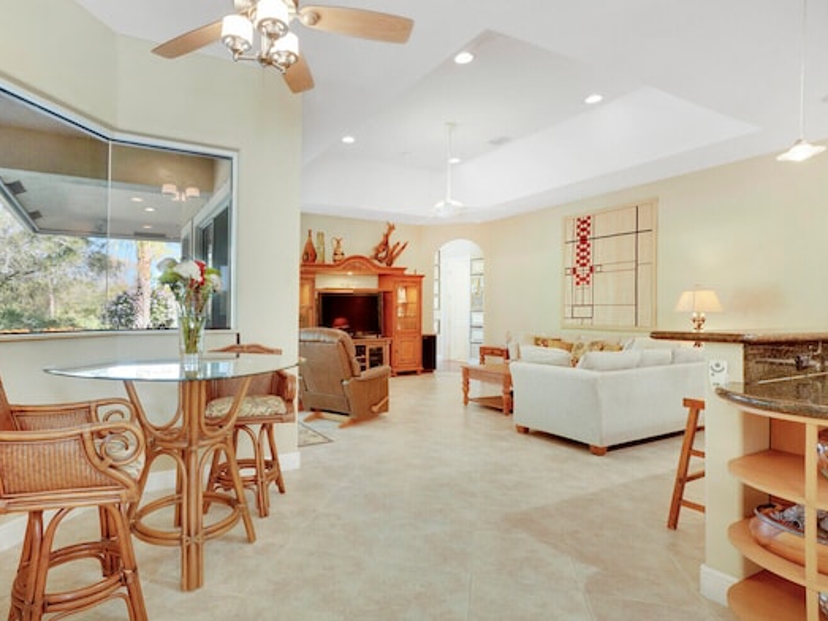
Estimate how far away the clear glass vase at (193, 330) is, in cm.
240.0
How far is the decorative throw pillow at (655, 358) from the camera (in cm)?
428.7
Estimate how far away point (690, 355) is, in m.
4.543
